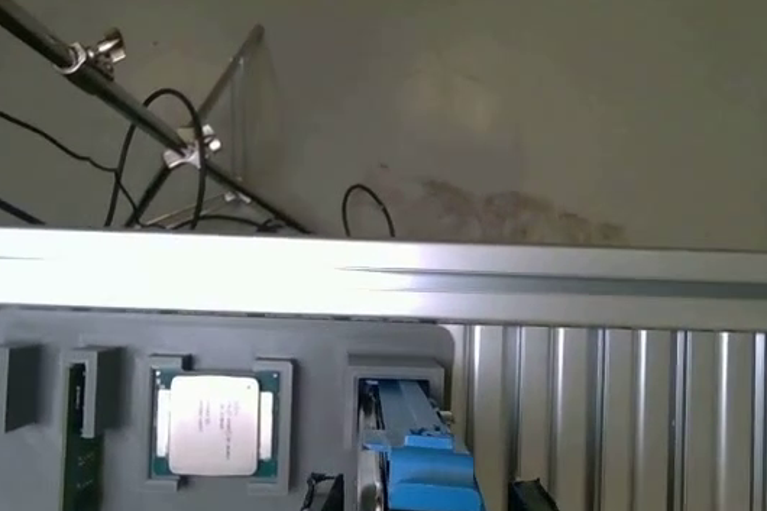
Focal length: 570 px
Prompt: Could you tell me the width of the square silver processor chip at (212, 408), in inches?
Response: 1.5 inches

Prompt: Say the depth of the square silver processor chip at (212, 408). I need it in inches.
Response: 9.4 inches

